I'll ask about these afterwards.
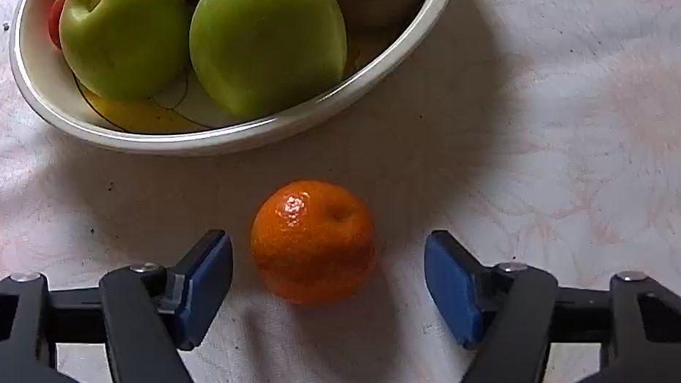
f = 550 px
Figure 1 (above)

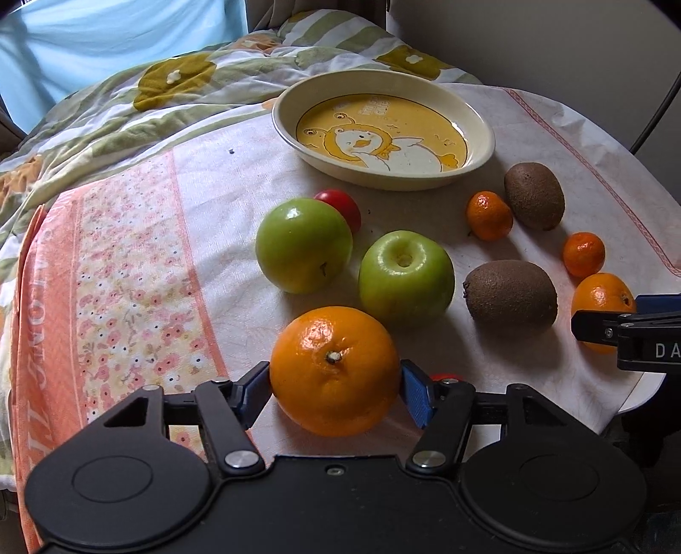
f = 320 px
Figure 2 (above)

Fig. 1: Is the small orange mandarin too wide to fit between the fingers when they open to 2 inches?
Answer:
no
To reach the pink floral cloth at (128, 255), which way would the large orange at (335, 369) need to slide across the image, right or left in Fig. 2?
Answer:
left
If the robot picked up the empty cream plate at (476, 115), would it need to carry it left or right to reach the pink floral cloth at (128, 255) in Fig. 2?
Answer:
left
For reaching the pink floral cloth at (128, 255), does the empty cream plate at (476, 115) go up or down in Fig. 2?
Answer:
down
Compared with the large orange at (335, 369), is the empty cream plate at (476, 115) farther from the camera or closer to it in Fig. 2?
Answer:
farther
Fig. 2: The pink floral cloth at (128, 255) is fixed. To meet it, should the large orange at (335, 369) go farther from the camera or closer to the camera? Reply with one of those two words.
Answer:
farther
